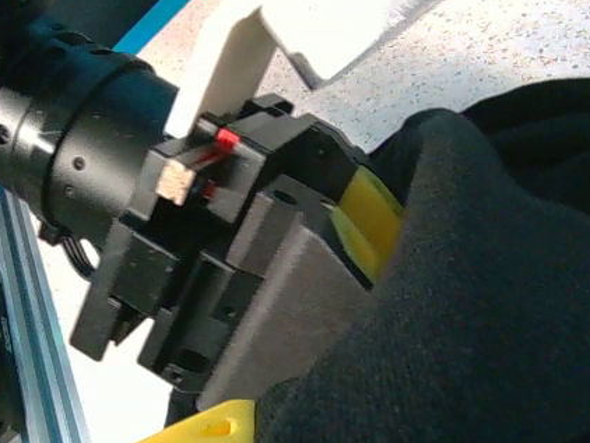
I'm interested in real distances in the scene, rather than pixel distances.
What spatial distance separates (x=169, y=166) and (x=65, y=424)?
0.332 m

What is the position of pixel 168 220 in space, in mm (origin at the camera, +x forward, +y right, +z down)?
(134, -31, 0)

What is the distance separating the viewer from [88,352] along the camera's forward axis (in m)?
0.137

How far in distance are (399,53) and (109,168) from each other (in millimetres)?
299

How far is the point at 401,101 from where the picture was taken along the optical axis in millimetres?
375

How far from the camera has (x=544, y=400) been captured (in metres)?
0.068

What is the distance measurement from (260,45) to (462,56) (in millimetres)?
263

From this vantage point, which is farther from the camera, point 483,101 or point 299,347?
point 483,101

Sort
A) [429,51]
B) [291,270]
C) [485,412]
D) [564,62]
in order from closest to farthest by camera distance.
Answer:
[485,412]
[291,270]
[564,62]
[429,51]

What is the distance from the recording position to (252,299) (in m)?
0.132

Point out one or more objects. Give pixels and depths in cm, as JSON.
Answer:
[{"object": "black cloth", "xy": [505, 347], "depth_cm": 7.0}]

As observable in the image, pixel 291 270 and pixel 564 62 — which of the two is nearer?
pixel 291 270

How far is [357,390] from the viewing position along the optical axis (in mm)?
67

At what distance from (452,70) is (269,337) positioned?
0.291 m

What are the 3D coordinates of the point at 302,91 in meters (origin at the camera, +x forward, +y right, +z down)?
(0.432, 0.005, -0.102)

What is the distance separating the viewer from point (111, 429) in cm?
35.5

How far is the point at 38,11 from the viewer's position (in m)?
0.141

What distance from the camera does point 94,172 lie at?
0.489 ft
